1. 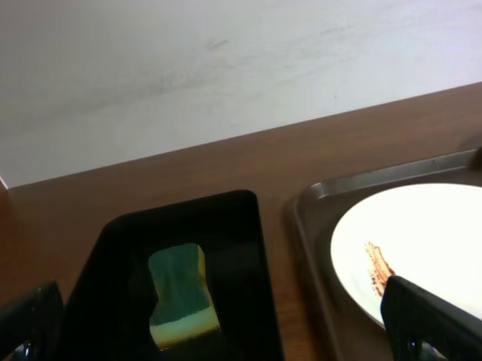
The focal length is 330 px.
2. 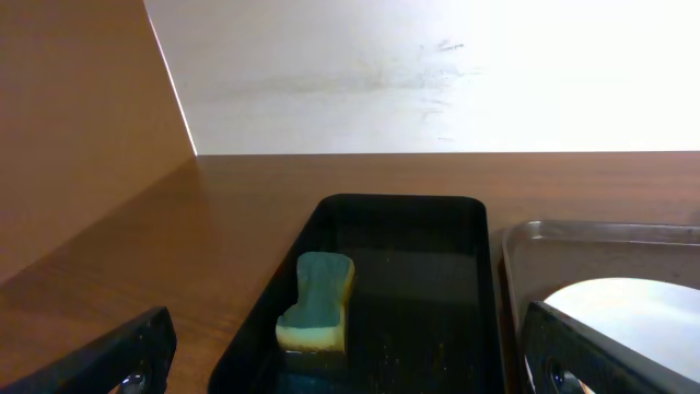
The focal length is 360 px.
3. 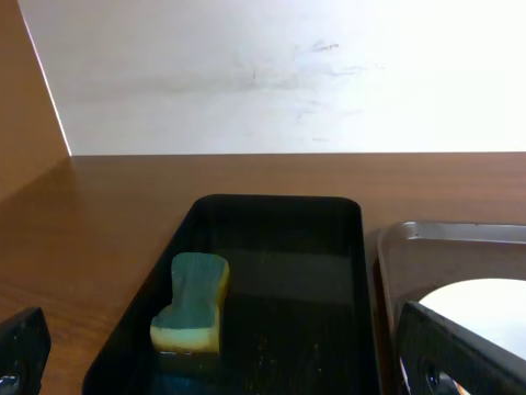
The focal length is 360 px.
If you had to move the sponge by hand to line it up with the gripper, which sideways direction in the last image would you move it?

Right.

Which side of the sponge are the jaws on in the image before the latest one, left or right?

Right.

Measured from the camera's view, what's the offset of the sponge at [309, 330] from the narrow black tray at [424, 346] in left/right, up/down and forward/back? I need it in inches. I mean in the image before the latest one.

Left 3.5 in, up 0.7 in, back 0.3 in.

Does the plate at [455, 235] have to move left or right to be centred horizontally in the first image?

Left.

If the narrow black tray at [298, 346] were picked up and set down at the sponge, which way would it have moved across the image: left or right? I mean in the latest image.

Left.

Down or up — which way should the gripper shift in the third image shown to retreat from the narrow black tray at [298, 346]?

Up.

